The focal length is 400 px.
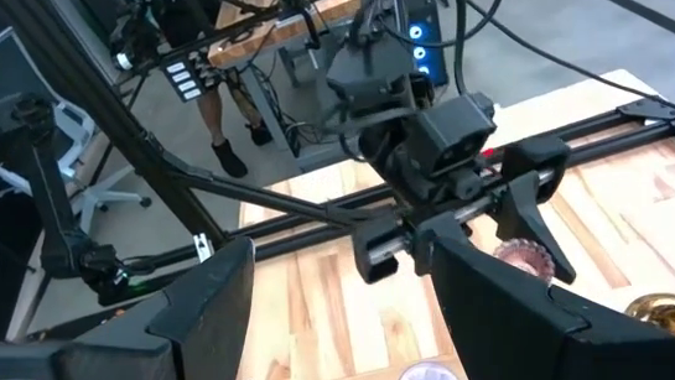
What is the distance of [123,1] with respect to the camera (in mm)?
1470

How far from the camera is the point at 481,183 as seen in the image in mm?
311

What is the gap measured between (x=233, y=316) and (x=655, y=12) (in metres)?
2.83

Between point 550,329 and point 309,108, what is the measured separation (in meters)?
2.35

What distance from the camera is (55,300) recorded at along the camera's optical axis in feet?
7.04

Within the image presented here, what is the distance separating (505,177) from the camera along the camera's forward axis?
328mm

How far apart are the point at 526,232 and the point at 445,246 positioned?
235 mm

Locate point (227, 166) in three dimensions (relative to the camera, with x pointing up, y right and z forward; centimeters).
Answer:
(12.6, -59.1, 210.3)

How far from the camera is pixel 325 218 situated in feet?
2.10

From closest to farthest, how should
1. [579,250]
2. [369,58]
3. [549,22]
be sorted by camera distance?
1. [369,58]
2. [579,250]
3. [549,22]

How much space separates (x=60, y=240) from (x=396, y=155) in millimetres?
605

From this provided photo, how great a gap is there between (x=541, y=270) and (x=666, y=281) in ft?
1.02

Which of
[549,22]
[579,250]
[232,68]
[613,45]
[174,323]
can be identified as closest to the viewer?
[174,323]

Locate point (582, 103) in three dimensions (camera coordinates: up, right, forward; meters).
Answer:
(0.150, 0.423, 0.716)

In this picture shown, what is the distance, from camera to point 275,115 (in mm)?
1786

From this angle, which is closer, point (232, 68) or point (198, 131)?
point (232, 68)

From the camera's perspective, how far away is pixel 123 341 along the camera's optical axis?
55 millimetres

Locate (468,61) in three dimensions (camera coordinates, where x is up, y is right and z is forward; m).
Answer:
(0.751, 0.759, 2.378)

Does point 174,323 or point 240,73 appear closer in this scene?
point 174,323

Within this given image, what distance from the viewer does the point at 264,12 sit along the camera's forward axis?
148.8 cm

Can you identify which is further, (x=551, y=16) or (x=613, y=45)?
(x=551, y=16)

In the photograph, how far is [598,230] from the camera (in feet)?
1.81

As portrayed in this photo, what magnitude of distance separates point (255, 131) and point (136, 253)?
91.3cm
